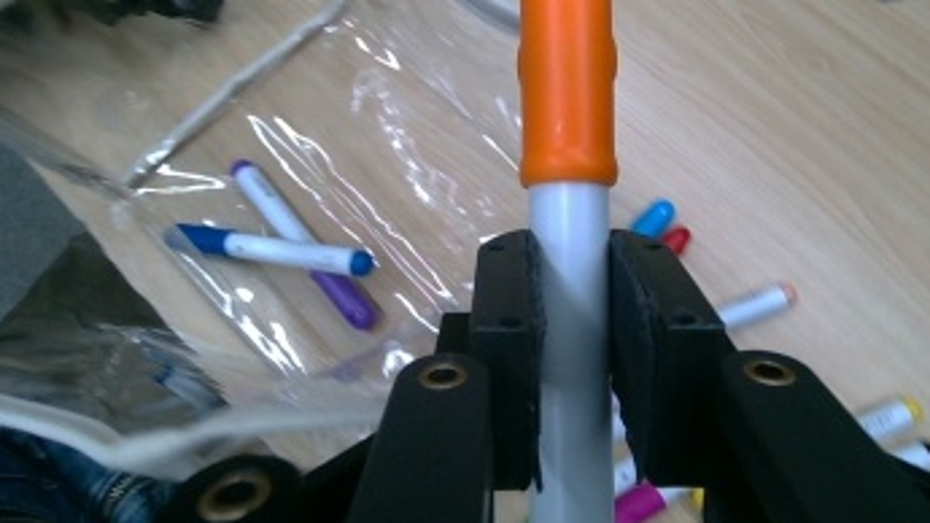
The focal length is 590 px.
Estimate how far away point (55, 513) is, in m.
0.323
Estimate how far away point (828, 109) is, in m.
0.388
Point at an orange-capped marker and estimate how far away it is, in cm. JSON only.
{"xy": [570, 157], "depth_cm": 10.9}
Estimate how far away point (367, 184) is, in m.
0.369
